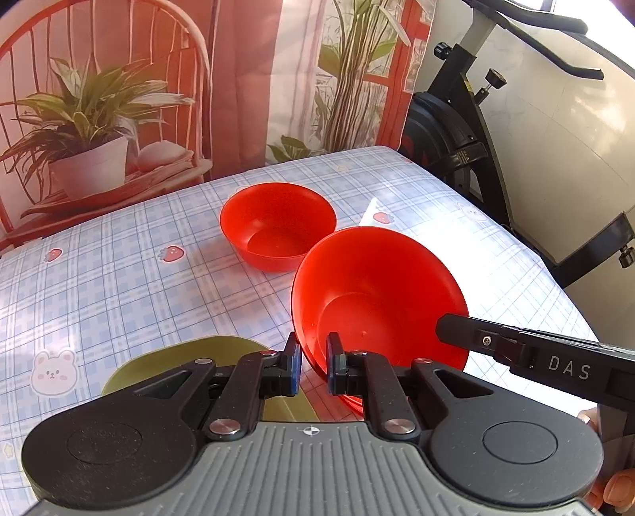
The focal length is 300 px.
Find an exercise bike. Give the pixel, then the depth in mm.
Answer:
(476, 139), 635 mm

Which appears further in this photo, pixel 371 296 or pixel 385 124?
pixel 385 124

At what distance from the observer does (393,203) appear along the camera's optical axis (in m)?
0.422

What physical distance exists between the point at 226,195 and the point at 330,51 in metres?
0.351

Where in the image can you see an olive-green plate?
(190, 353)

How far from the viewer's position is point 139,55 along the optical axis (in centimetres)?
28.8

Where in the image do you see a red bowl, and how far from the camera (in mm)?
(376, 293), 195 mm

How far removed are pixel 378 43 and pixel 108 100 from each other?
20.19 inches

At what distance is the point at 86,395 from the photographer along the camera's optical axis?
19.1 cm

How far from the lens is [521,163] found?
772 mm

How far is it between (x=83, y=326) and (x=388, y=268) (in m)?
0.293

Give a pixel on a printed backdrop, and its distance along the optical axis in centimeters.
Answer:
[118, 99], 31.9 centimeters

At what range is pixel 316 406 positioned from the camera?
0.225 m

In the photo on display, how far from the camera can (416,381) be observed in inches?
3.43

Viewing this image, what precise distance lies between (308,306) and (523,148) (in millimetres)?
1005

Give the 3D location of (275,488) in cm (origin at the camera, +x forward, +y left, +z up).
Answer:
(4.1, 0.6, -3.8)

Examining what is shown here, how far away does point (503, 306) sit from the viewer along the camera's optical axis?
12.60 inches

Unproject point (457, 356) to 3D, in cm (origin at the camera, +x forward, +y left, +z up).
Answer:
(16.4, -9.1, -5.5)

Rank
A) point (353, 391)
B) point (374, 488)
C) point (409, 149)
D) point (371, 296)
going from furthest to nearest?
point (409, 149)
point (371, 296)
point (353, 391)
point (374, 488)

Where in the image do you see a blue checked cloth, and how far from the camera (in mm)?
(118,278), 278 mm

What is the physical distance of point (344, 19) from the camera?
403mm

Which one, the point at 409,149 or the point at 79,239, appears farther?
the point at 409,149
